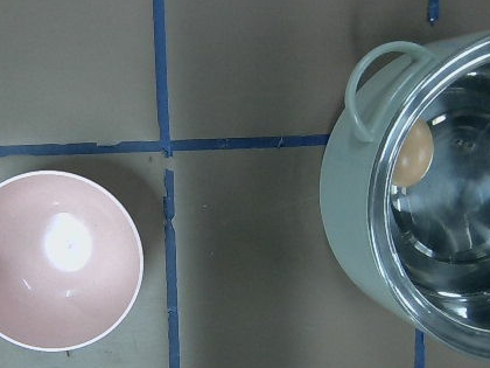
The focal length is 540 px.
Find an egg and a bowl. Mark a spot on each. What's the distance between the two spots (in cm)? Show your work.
Egg: pixel (417, 151), depth ≈ 41.8 cm
Bowl: pixel (51, 252), depth ≈ 48.8 cm
Offset in the image plane ≈ 31.1 cm
Depth offset = 48.8 - 41.8 = 7.0 cm
Distance = sqrt(offset in the image plane^2 + depth offset^2) = sqrt(31.1^2 + 7.0^2) = 31.9 cm
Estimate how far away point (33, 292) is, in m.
0.485
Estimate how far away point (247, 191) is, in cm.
49.3
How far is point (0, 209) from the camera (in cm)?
44.9
